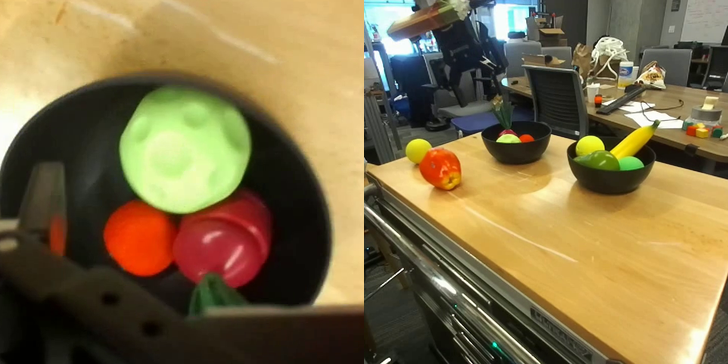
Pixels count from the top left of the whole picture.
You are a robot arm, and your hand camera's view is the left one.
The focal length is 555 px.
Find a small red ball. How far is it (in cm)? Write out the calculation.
Position in the image: (139, 237)
Endpoints: (107, 222), (173, 256)
Size in pixels = sqrt((173 - 107)^2 + (256 - 222)^2) = 74 px
Real size ≈ 4.2 cm
Depth = focal length * real size / size in pixels = 555 * 4.2 / 74 = 31.5 cm
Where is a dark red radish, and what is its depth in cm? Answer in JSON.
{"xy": [222, 241], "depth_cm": 28.5}
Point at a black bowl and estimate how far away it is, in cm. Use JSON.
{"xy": [317, 194], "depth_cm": 25.4}
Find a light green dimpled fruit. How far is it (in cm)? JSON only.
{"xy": [184, 150], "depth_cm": 25.3}
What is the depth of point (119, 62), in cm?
31.9
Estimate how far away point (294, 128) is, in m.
0.30
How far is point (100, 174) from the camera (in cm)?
33.4
